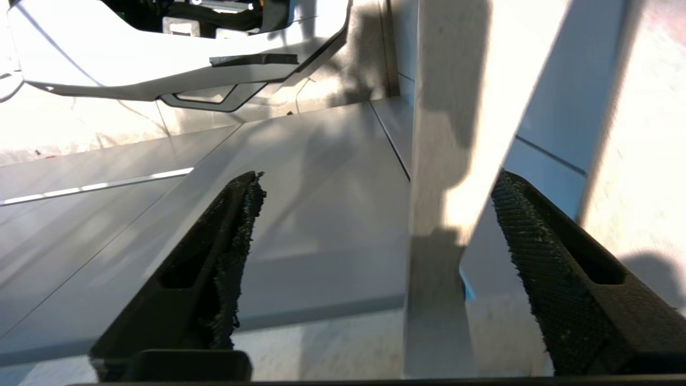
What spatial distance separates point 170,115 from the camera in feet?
2.78

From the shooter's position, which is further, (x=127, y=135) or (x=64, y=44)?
(x=127, y=135)

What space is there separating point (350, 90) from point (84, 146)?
697 mm

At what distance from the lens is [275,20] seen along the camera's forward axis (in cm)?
59.1

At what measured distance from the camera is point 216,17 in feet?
2.09

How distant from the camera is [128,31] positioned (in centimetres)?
58.2

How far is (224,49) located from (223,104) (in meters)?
0.15

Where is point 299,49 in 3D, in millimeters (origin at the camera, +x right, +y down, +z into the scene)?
(-78, -259, 611)

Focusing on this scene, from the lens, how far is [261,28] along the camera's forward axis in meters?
0.60

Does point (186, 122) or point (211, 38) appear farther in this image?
point (186, 122)

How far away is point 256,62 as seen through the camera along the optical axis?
2.011ft

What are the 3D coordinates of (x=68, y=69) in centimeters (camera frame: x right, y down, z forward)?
(-48.0, -21.9, 59.7)

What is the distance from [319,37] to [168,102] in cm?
32.5

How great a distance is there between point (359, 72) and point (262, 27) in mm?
310

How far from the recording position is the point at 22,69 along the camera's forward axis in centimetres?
59.2

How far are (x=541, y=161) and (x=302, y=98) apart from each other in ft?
2.26

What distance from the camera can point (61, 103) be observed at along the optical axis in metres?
0.84

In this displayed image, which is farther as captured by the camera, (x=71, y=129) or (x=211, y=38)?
(x=71, y=129)

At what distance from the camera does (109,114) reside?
0.86 m

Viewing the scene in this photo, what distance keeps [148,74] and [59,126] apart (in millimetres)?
440

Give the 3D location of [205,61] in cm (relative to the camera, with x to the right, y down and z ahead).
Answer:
(-24.5, -23.8, 61.1)
